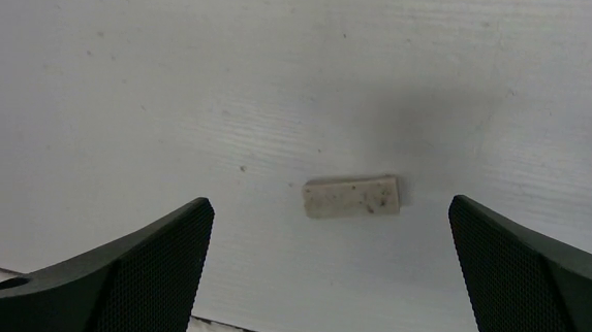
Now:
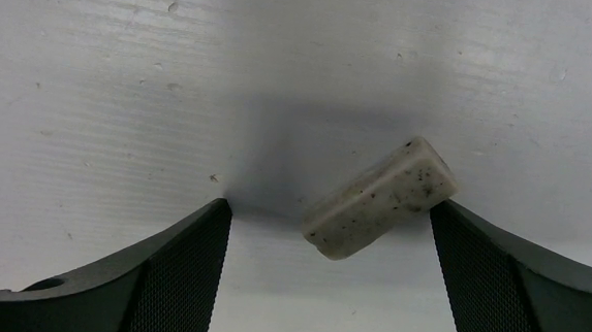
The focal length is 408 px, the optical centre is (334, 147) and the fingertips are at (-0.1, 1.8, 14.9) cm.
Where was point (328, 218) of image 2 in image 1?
[321, 186]
